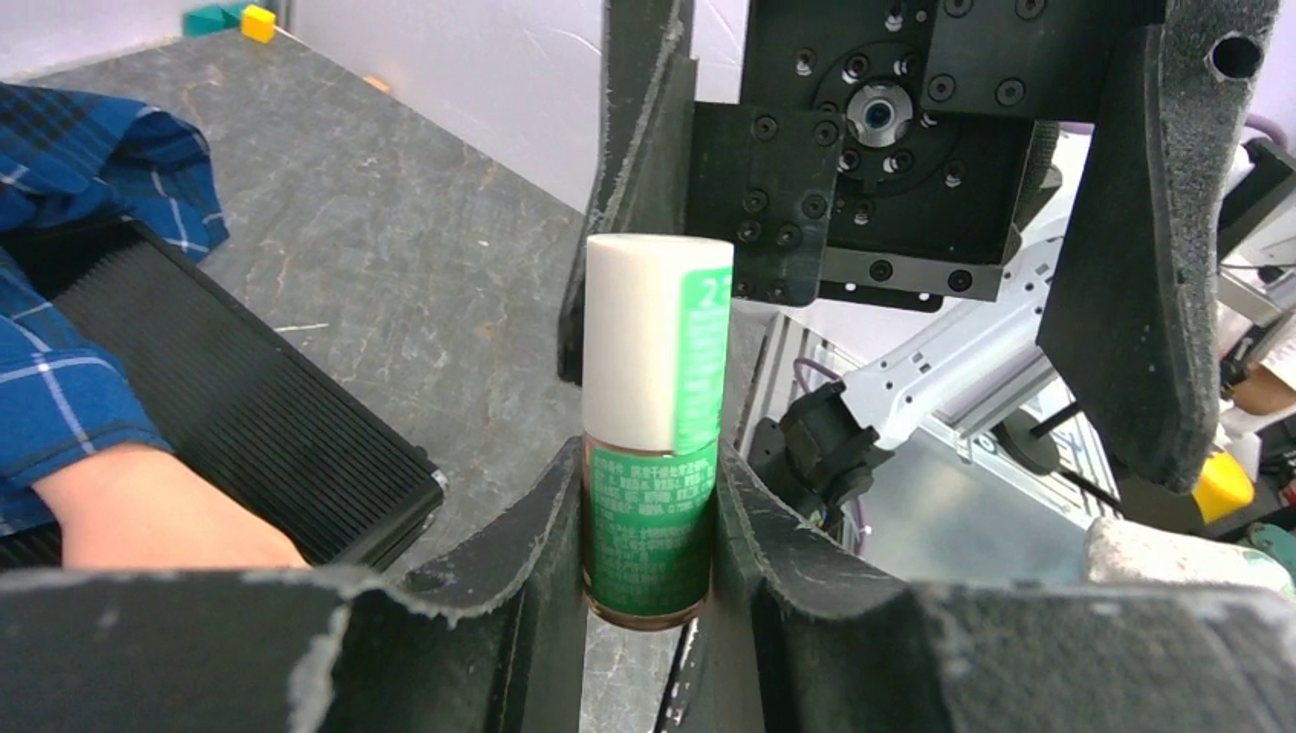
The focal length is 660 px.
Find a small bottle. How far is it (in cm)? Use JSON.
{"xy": [659, 278], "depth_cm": 9.3}
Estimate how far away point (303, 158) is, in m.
0.648
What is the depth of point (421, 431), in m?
0.516
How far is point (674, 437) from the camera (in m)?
0.101
